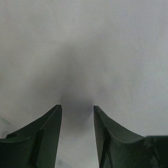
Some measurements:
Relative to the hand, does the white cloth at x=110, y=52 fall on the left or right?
right
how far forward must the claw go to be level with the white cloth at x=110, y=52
4 cm
